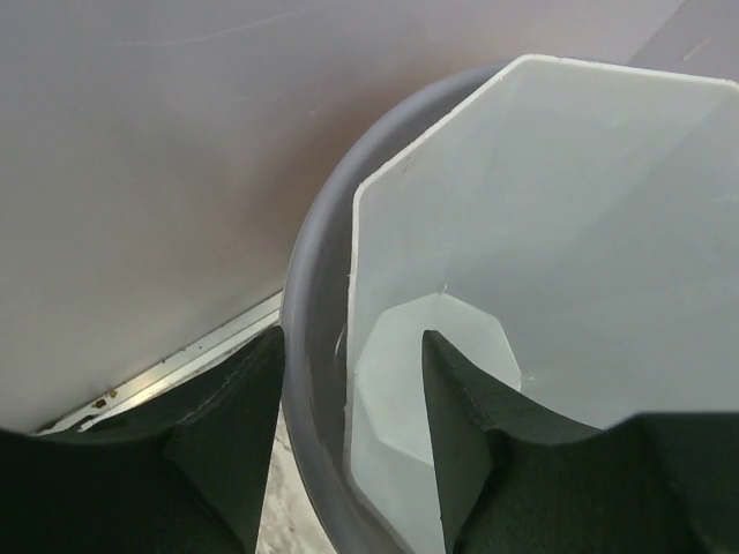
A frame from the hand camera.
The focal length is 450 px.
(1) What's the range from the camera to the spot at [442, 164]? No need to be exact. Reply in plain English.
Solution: The camera's distance to the spot at [442, 164] comes out to 19 centimetres.
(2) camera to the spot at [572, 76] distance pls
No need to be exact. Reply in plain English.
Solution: The image puts the spot at [572, 76] at a depth of 17 centimetres.
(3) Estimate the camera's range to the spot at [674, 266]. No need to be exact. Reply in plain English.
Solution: The distance between the lens and the spot at [674, 266] is 25 centimetres.
